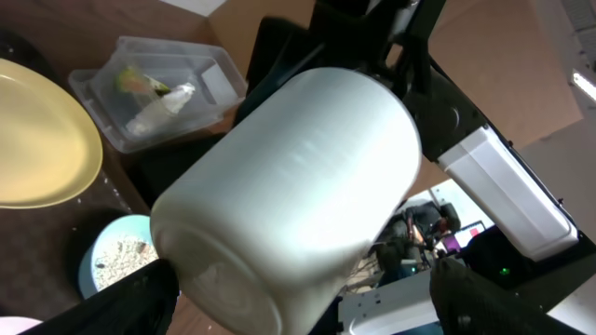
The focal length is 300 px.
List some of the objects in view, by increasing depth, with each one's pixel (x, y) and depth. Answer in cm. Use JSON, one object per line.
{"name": "yellow plate", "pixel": [51, 152], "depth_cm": 35.6}
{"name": "light blue bowl", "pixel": [137, 225], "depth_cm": 38.6}
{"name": "clear plastic container", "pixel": [219, 85], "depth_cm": 71.5}
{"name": "cardboard box", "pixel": [498, 53], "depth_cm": 85.1}

